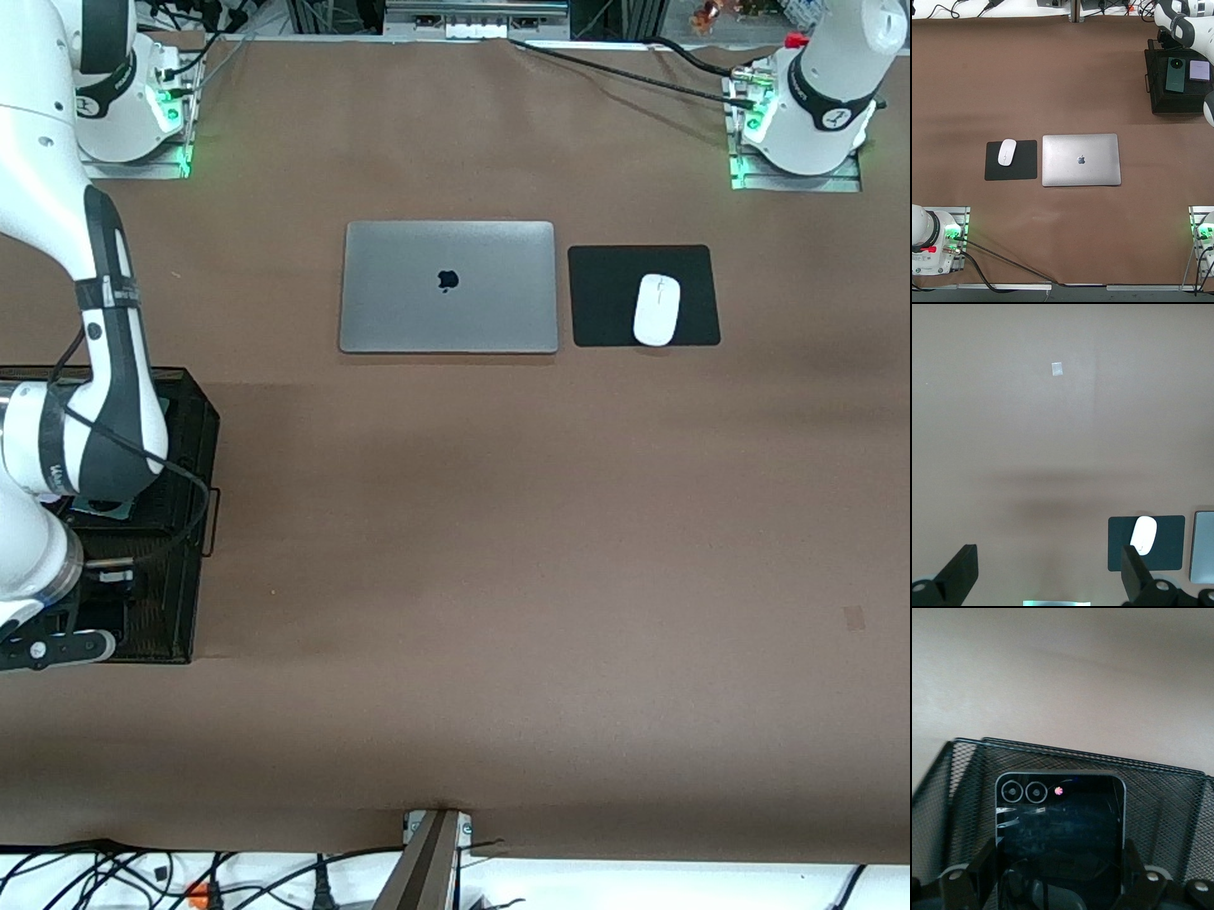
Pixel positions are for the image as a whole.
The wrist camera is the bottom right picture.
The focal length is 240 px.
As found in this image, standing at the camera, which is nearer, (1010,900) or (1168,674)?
(1010,900)

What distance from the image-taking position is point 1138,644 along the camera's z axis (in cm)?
24.8

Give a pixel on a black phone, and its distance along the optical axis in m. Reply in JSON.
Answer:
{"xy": [1059, 815], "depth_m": 0.141}

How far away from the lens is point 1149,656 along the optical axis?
0.819 ft

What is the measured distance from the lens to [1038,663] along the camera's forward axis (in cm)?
24.5

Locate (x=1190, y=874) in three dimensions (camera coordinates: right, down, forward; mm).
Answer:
(143, 131, 262)

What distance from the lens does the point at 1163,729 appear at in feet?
0.84

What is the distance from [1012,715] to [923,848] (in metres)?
0.14

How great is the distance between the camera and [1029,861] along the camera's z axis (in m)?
0.14

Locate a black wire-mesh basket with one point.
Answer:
(1165, 796)

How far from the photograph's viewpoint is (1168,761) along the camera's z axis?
0.851 feet

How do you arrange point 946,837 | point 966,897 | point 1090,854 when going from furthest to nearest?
point 946,837 > point 1090,854 > point 966,897

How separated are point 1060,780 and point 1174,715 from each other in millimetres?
178

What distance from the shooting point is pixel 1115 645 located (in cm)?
24.7

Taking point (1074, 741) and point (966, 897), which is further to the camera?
point (1074, 741)

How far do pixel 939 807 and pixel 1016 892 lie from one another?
0.257 feet

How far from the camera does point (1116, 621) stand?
0.804 feet

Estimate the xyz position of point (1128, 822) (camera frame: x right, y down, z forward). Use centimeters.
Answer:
(7.2, 6.9, 26.2)

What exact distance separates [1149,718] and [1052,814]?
16.8 cm
